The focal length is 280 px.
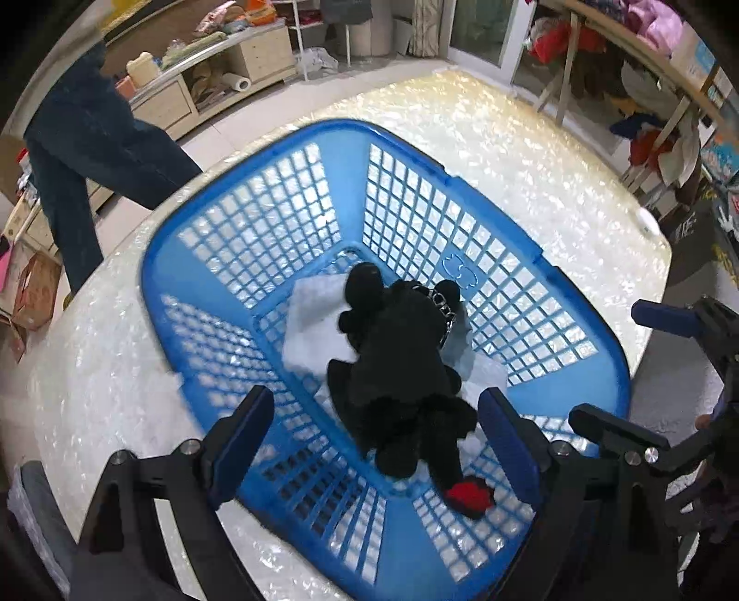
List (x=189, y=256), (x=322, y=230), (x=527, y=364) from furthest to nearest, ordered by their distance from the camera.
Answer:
(x=322, y=230) → (x=527, y=364) → (x=189, y=256)

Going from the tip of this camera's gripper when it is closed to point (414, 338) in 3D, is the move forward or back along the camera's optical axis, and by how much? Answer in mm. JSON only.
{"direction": "forward", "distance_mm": 26}

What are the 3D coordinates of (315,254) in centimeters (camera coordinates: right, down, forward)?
(-5.7, -5.4, 26.7)

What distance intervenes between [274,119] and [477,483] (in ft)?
4.732

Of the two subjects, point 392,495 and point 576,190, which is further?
point 576,190

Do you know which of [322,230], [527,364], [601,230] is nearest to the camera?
[527,364]

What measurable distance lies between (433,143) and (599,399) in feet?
1.213

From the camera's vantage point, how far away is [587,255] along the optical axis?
287mm

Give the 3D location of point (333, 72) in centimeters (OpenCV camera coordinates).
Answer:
(-23.9, -140.1, 122.7)

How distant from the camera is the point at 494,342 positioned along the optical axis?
204 mm

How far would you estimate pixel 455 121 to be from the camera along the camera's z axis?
371 mm

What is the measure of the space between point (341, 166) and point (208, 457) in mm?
202

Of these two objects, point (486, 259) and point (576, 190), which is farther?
point (576, 190)

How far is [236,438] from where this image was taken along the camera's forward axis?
0.075 m

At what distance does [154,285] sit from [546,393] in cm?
26.1

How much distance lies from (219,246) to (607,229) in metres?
0.485

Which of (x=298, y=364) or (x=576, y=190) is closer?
(x=298, y=364)

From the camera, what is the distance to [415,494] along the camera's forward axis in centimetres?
20.1

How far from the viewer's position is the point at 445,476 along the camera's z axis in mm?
135

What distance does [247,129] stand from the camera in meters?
1.029

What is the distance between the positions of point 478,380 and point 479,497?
95mm

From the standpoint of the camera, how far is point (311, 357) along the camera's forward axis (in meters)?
0.199

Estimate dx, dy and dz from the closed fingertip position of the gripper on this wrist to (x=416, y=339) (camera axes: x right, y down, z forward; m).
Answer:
(0.024, -0.018, 0.027)

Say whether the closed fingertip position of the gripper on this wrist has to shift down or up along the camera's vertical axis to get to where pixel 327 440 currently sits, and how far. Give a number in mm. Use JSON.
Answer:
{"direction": "down", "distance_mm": 72}

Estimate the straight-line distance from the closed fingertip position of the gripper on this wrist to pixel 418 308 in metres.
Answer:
0.059

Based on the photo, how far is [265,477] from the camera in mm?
108

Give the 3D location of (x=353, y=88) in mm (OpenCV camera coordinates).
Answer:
(-106, -1158, 1149)
